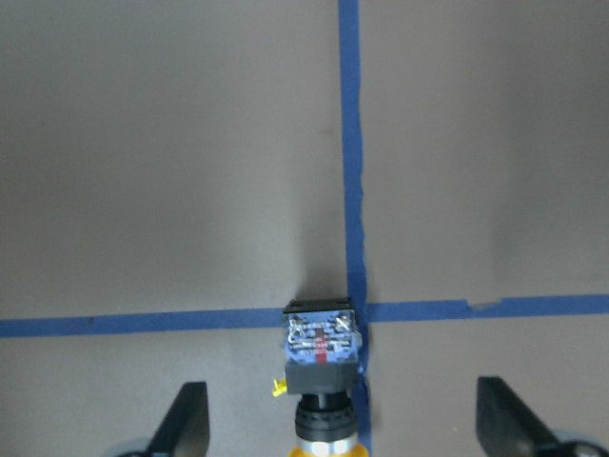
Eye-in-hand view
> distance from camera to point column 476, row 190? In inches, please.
8.5
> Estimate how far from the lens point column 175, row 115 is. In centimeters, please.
22.1
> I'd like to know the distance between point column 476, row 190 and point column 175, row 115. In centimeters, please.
15.3
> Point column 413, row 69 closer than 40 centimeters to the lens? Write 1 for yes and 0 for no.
1
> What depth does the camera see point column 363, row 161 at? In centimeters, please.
21.7
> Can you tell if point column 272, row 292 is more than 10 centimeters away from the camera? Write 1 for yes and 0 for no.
1
